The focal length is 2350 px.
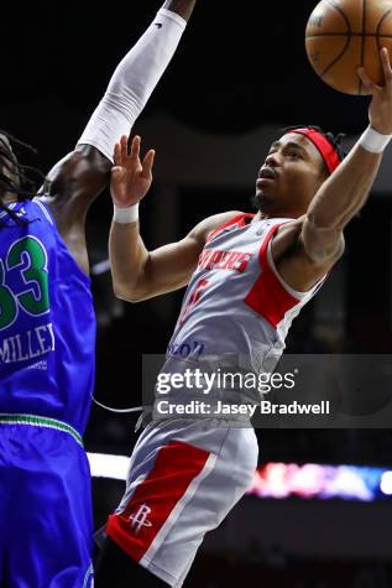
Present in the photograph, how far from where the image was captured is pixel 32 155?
19.9 feet

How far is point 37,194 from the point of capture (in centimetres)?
586

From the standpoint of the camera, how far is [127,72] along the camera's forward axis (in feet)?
21.9

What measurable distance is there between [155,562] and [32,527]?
1.50m

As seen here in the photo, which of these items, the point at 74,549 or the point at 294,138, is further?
the point at 294,138

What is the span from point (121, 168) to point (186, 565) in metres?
1.39

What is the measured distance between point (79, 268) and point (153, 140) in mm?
23294

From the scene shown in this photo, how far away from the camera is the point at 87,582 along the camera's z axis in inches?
212

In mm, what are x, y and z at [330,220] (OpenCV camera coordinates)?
(373, -202, 6482)

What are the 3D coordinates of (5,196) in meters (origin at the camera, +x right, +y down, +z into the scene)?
(-0.45, -0.23, 5.58)

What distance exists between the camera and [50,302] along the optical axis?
5.41 metres

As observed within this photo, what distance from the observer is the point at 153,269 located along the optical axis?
8.10 m

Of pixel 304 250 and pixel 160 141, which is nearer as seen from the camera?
pixel 304 250

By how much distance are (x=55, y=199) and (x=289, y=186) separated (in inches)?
75.2

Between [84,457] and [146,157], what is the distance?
192 cm

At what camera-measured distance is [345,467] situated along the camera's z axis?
2142cm

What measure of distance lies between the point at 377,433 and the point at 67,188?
1822 cm

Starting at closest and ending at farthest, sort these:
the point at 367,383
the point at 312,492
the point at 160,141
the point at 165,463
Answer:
the point at 165,463 < the point at 367,383 < the point at 312,492 < the point at 160,141

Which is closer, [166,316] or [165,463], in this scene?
[165,463]

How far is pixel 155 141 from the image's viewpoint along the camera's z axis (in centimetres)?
2881

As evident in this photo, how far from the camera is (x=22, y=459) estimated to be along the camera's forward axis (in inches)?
204

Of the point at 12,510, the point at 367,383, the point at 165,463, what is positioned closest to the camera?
the point at 12,510

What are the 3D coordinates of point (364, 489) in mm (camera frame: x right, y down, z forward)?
(1529, 1776, 21349)
